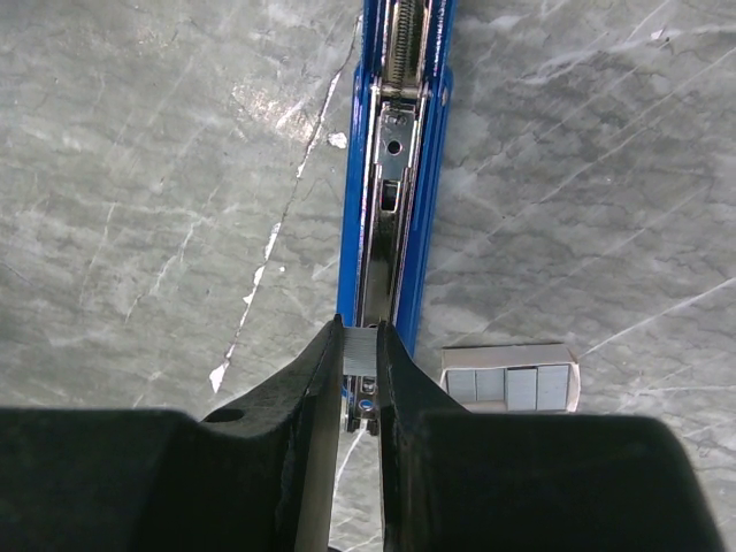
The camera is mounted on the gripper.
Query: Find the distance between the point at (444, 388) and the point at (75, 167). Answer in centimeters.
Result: The segment joining the point at (444, 388) and the point at (75, 167) has a length of 18.2 cm.
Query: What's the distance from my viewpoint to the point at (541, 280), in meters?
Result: The camera sees the point at (541, 280) at a depth of 0.183 m.
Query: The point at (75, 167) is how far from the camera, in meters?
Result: The z-distance from the camera to the point at (75, 167) is 0.179 m.
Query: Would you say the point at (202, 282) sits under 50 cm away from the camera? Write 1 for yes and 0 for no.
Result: 1
